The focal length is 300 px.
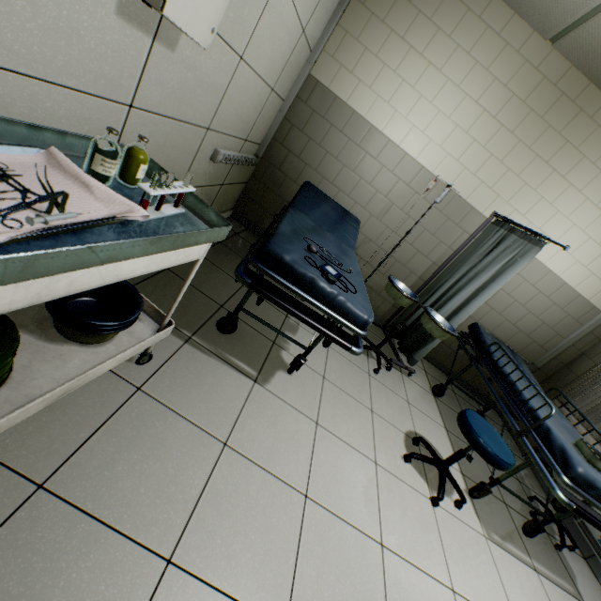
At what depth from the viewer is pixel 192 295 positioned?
224 cm

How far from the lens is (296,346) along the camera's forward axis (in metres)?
2.56

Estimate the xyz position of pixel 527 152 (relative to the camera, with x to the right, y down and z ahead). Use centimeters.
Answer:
(244, -159, 323)

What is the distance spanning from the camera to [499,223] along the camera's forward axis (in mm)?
3188

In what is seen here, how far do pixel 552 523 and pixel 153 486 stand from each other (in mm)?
3743

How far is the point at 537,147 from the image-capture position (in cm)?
320

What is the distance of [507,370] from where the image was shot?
282cm

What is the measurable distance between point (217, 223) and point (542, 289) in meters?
4.17

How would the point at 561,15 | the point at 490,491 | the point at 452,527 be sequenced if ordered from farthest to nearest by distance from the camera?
the point at 561,15, the point at 490,491, the point at 452,527

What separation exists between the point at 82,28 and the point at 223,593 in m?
2.02

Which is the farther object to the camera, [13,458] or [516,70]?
[516,70]

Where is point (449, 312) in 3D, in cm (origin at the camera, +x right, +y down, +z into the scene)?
(159, 13, 321)

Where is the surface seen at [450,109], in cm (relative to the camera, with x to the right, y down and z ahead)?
(159, -203, 319)

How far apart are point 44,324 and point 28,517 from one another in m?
0.64

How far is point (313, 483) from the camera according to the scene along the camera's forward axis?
163 cm

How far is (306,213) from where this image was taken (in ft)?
8.95

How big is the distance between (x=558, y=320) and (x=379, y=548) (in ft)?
12.5

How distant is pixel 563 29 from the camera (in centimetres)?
265

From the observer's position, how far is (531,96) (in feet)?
9.99

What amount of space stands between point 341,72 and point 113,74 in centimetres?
278

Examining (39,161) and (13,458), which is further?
(13,458)

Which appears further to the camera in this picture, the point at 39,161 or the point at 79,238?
the point at 39,161

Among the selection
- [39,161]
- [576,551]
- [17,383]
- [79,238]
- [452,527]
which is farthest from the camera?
[576,551]
